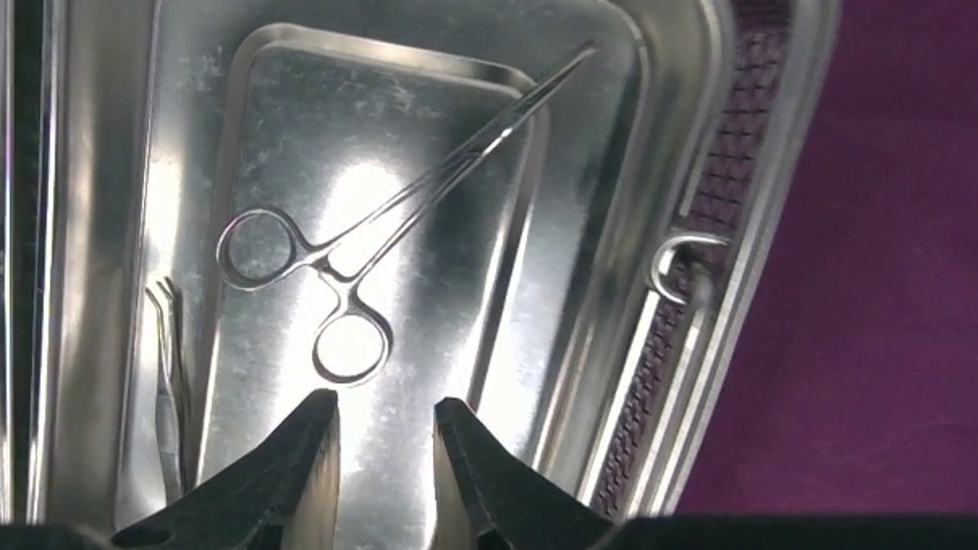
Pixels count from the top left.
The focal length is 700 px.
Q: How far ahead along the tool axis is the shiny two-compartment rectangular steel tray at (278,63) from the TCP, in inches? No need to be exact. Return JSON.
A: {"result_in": 4}
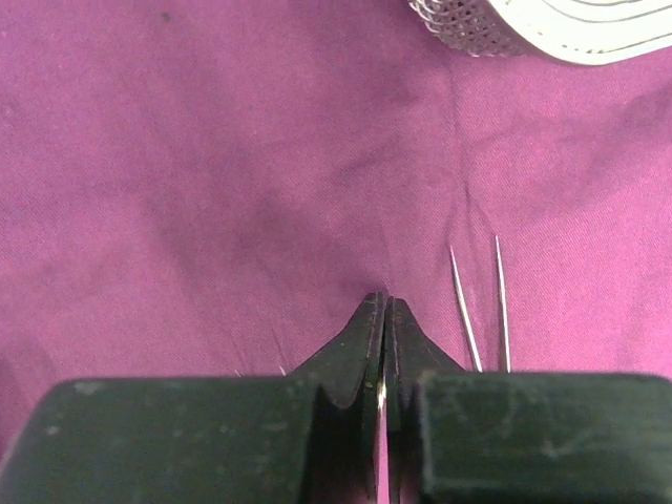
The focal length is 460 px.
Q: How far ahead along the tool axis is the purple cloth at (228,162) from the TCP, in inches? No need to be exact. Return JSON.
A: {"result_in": 1}
